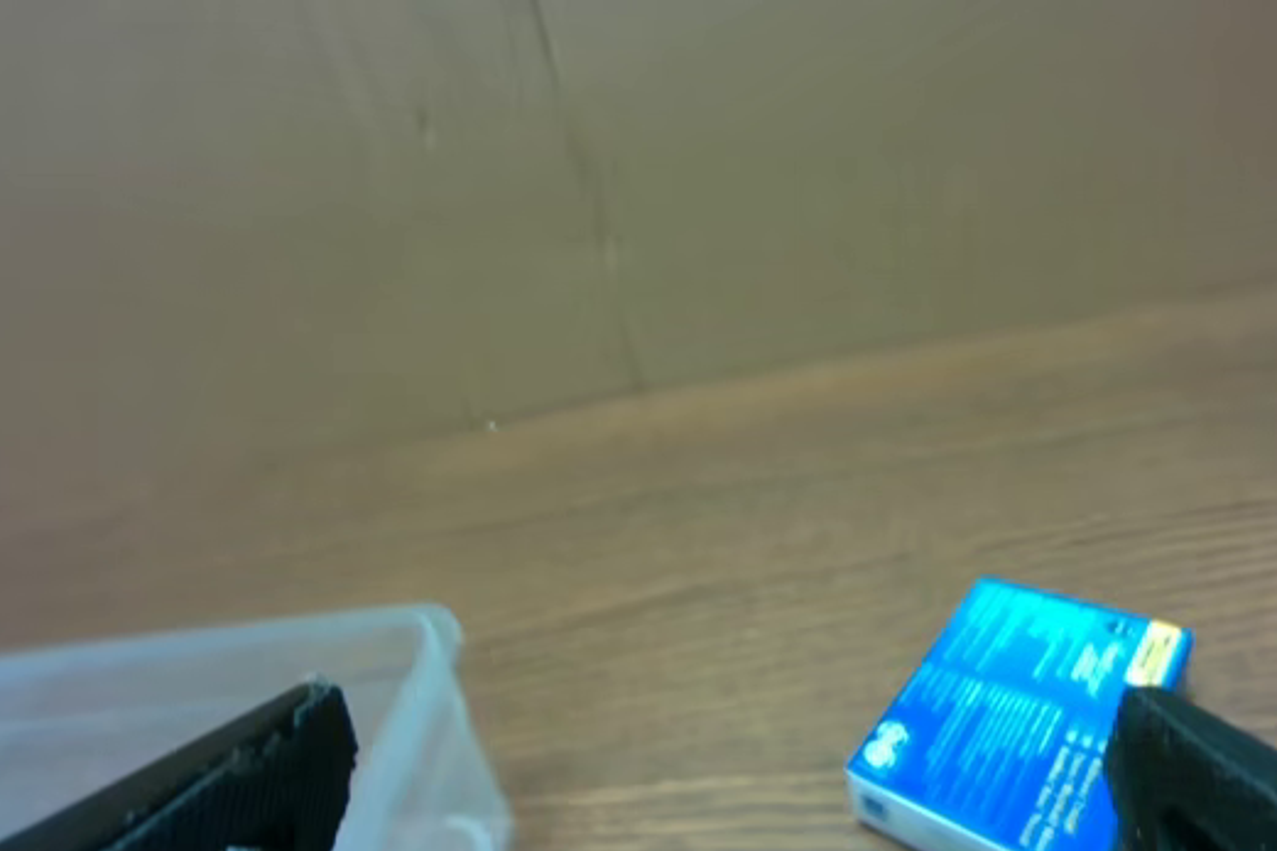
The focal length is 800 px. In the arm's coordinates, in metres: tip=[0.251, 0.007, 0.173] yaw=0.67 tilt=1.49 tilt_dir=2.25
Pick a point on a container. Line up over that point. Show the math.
Container: pixel (64, 714)
Going straight down, the gripper lands: below the image
Gap right in the image ≈ -0.304 m
Gap up in the image ≈ 0.163 m
Image right, in the arm's axes = (cos(yaw), sin(yaw)) = (cos(0.67), sin(0.67)) = (0.784, 0.621)
Image up, in the arm's axes = (-sin(yaw), cos(yaw)) = (-0.621, 0.784)
Move = gap right × image right + gap up × image up = -0.304 × (0.784, 0.621) + 0.163 × (-0.621, 0.784) = (-0.340, -0.061) m
Goal = tip + move = (0.251, 0.007) + (-0.340, -0.061) = (-0.089, -0.054) m
Length of the move = √((-0.340)² + (-0.061)²) = 0.345 m
Lined up before moving (within 0.02 m)? 0.345 ≥ 0.02, so no
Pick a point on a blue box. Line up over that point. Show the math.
Blue box: pixel (974, 771)
Going straight down, the gripper lands: below the image
Gap right in the image ≈ 0.052 m
Gap up in the image ≈ 0.106 m
Image right, in the arm's axes = (cos(yaw), sin(yaw)) = (cos(0.67), sin(0.67)) = (0.784, 0.621)
Image up, in the arm's axes = (-sin(yaw), cos(yaw)) = (-0.621, 0.784)
Move = gap right × image right + gap up × image up = 0.052 × (0.784, 0.621) + 0.106 × (-0.621, 0.784) = (-0.025, 0.115) m
Goal = tip + move = (0.251, 0.007) + (-0.025, 0.115) = (0.226, 0.122) m
Length of the move = √((-0.025)² + 0.115²) = 0.118 m
Lined up before moving (within 0.02 m)? 0.118 ≥ 0.02, so no
